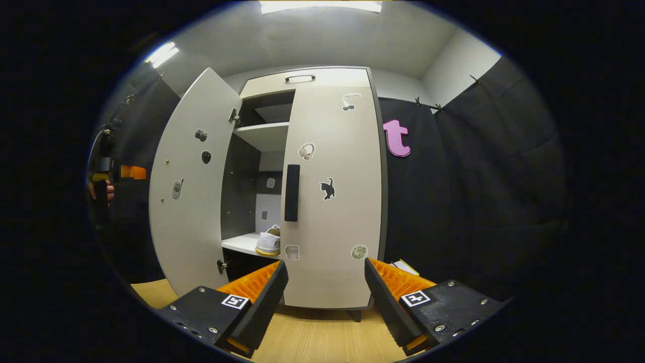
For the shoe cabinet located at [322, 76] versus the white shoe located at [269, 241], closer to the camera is the white shoe.
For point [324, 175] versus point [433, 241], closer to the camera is point [324, 175].
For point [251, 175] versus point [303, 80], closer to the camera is point [303, 80].
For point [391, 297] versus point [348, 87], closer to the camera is point [391, 297].
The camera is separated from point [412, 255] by seventy-five centimetres.
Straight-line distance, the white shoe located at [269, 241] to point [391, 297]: forty-two centimetres.
